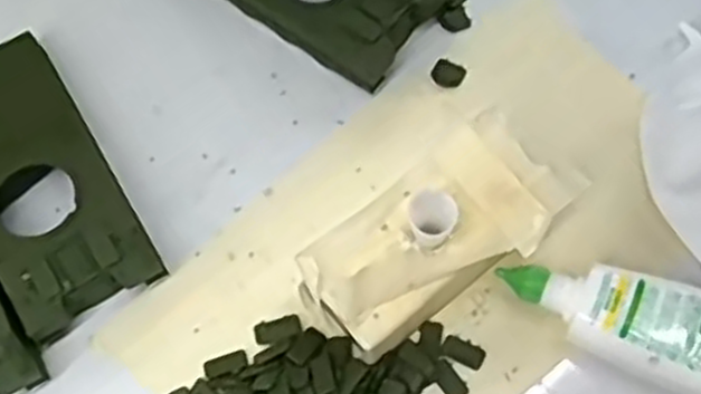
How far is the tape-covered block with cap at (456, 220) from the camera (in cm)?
27.8
